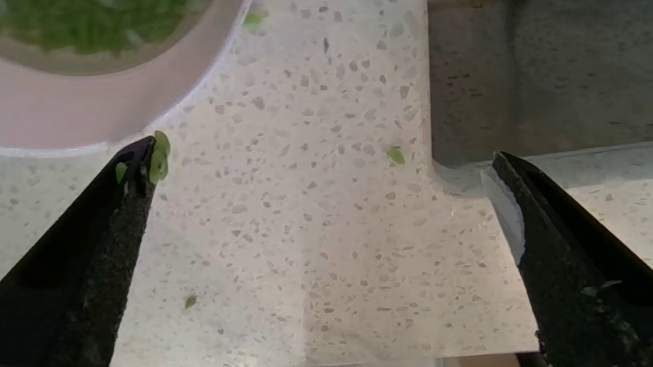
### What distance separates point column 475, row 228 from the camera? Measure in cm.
20

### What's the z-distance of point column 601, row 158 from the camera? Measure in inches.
8

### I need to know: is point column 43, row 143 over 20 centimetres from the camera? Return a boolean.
False

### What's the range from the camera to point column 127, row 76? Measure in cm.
15

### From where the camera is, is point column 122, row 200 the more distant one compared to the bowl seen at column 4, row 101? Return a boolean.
False

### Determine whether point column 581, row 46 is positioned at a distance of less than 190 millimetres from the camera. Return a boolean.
False

